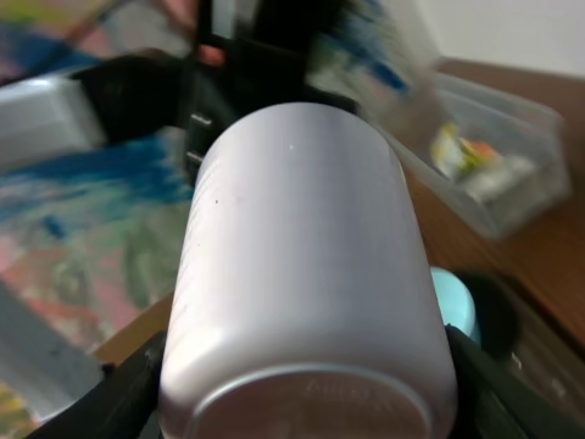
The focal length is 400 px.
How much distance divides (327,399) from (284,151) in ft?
0.188

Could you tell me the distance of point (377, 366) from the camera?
6.9cm

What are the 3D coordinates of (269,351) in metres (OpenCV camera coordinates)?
(-0.004, 0.023, 0.068)

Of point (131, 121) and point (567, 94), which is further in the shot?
point (567, 94)

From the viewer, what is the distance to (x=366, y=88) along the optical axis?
90.1cm

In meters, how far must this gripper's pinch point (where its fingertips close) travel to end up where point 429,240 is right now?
0.447

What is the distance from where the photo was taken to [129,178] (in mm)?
928

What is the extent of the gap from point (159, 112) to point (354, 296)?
25.7cm

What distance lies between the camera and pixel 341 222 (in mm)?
86

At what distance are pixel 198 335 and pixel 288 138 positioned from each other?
53 millimetres

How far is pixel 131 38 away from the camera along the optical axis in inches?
31.81

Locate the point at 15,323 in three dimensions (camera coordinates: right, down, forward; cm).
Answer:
(-27.0, 10.2, 40.0)

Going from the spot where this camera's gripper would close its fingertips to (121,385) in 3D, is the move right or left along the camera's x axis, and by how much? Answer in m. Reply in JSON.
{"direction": "left", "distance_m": 0.038}

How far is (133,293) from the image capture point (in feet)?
3.453

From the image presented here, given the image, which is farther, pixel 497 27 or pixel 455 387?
pixel 497 27

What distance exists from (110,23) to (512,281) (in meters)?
0.841

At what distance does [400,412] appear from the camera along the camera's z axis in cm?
7.3

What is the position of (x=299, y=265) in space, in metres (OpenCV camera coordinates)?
(0.001, 0.009, 0.077)

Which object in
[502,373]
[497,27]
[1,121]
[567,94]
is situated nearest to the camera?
[502,373]

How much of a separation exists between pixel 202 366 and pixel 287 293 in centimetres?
1.9

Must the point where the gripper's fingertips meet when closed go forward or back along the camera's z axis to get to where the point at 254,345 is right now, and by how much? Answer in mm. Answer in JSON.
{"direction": "back", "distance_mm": 26}

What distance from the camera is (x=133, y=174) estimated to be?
925 mm

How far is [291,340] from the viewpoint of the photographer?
6.9 cm

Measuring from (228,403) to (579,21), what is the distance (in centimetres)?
63.4

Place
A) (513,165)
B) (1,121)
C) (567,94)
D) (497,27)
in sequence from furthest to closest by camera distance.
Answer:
(497,27), (567,94), (513,165), (1,121)

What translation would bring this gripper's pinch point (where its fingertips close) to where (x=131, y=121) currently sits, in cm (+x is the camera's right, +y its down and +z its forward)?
(-12.1, -10.5, 19.5)

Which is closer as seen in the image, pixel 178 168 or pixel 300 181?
pixel 300 181
